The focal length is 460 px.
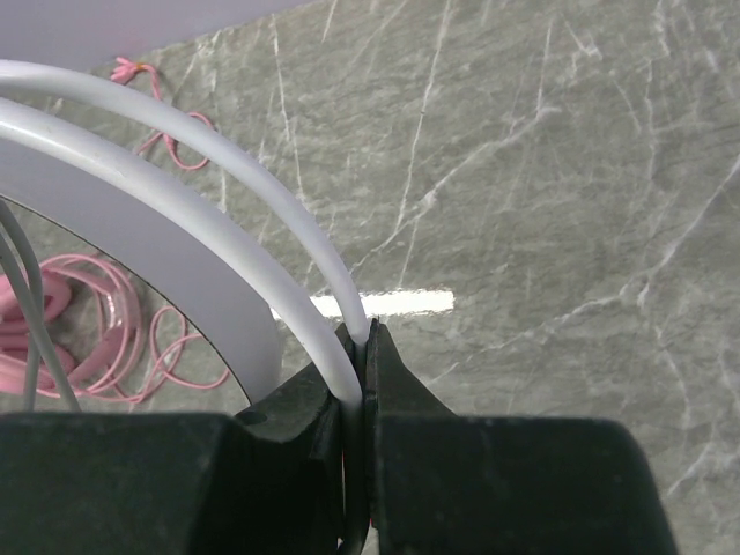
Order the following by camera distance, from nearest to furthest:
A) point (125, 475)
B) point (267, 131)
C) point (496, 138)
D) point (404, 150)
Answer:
1. point (125, 475)
2. point (496, 138)
3. point (404, 150)
4. point (267, 131)

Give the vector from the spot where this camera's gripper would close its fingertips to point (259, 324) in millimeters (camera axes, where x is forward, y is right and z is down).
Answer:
(-30, -26, -6)

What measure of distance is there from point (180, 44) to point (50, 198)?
66.1 cm

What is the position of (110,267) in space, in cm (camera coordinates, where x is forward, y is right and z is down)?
(62.1, -36.8, -1.0)

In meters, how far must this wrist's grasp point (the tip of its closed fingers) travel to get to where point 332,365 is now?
0.05

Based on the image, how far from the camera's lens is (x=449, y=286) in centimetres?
45.4

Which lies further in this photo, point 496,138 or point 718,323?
point 496,138

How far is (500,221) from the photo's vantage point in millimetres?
444

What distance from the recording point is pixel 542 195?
433 mm

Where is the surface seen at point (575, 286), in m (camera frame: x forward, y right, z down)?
(0.412, 0.179, 0.010)

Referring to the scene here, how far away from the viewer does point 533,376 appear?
0.41m

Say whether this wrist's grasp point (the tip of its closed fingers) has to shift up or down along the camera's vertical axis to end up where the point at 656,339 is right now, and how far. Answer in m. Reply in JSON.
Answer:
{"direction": "down", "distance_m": 0.036}

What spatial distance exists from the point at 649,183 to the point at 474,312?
0.635 ft

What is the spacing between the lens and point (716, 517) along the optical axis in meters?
0.35

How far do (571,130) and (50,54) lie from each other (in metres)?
0.74

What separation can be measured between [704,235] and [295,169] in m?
0.42

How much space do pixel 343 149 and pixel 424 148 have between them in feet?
0.31

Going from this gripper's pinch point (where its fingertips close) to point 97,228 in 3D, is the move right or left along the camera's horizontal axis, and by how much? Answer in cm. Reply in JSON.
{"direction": "left", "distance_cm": 5.3}

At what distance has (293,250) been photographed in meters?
0.53

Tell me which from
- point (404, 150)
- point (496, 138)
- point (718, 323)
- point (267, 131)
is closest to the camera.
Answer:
point (718, 323)

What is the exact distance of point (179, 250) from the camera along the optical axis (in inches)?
3.98

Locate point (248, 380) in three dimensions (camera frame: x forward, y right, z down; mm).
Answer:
(116, -33, 27)

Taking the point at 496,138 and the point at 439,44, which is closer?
the point at 496,138

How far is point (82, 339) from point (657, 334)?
698 millimetres

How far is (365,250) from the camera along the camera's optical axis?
19.38 inches

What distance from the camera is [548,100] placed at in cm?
44.2
